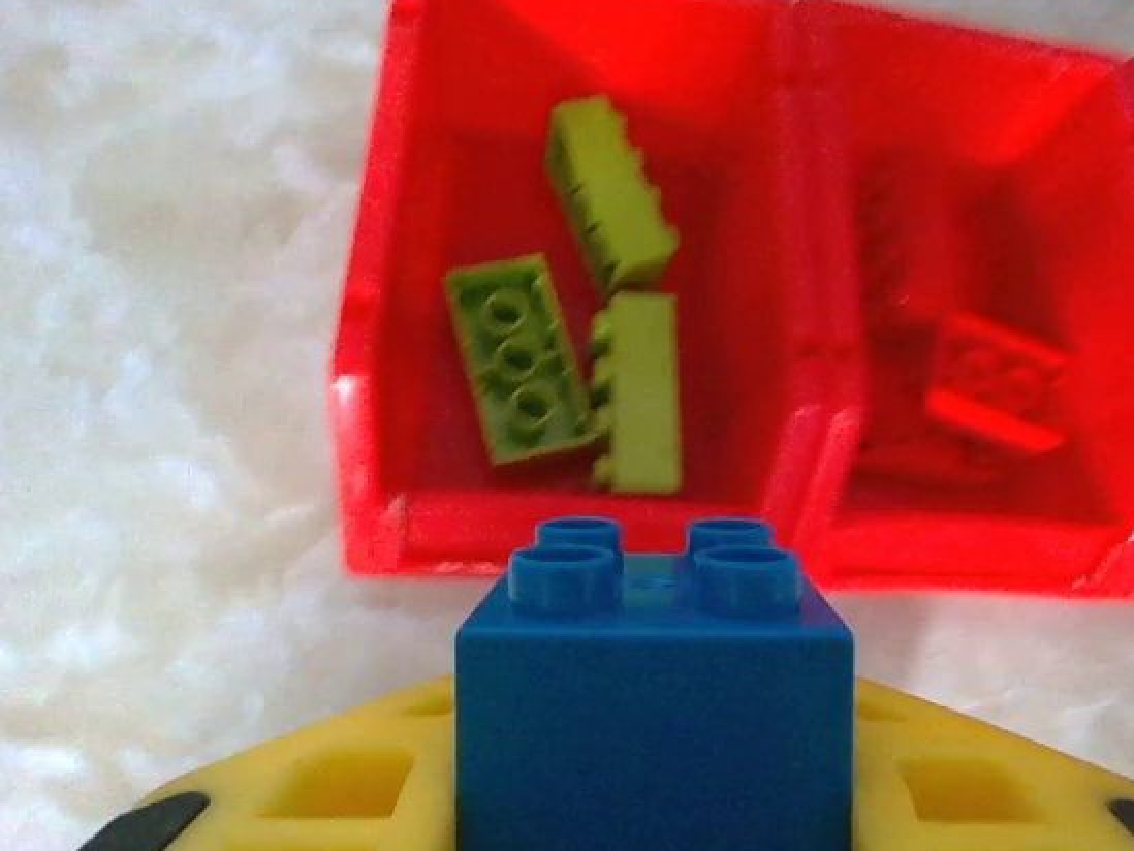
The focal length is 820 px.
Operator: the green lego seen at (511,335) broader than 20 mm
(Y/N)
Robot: Y.
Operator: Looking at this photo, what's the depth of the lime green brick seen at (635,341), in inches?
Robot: 9.9 in.
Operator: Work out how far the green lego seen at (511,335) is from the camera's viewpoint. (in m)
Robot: 0.256 m.
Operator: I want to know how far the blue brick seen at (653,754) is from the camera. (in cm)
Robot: 6.4 cm.
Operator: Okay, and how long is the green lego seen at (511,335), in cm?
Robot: 6.3 cm.
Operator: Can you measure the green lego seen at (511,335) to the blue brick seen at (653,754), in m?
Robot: 0.204 m.
